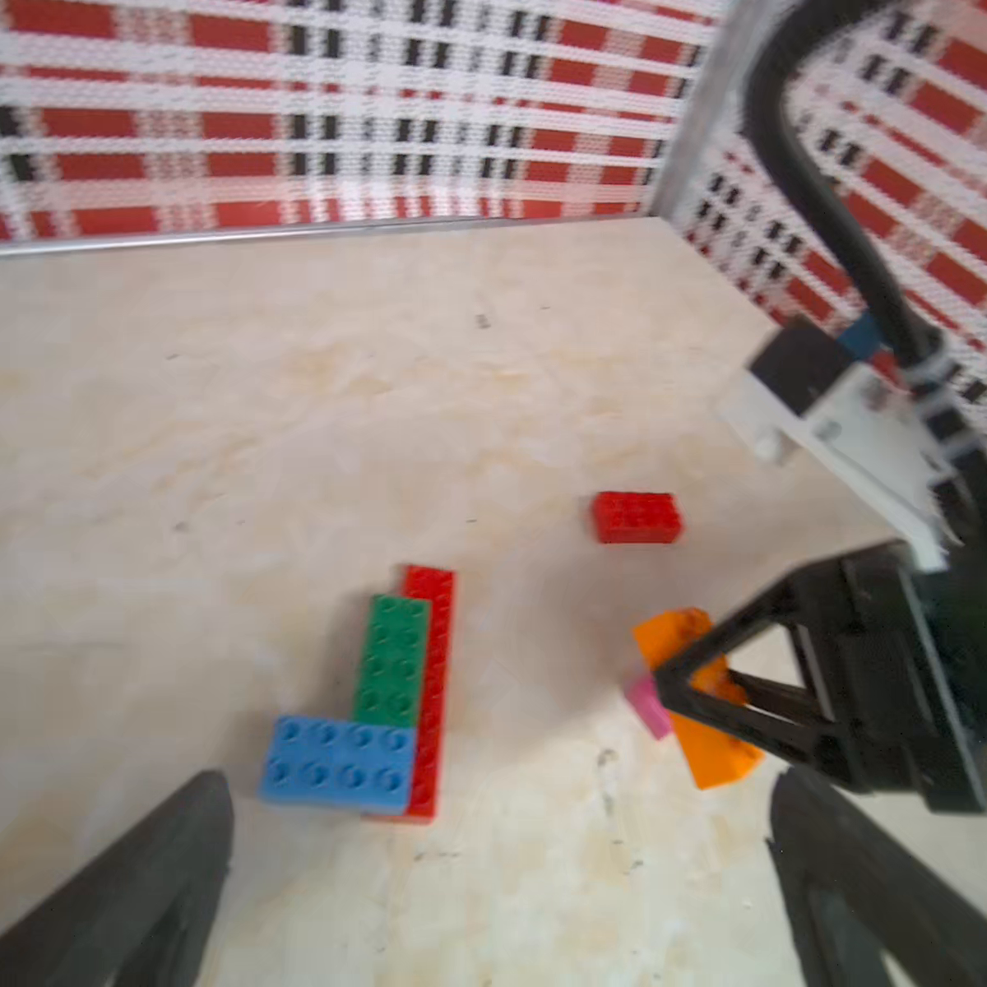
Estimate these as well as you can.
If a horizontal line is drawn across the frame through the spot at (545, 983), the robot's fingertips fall above it.
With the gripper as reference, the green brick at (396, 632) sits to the left.
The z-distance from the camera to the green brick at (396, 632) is 0.289 metres.
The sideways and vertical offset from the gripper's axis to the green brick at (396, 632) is 0.054 metres left and 0.105 metres down.
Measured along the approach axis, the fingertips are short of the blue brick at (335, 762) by 0.106 metres.
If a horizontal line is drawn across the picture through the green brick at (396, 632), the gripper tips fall below it.
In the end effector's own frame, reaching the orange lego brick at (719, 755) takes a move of 0.085 metres right, 0.096 metres down and 0.086 metres forward.
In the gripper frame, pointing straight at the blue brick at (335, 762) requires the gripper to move down.
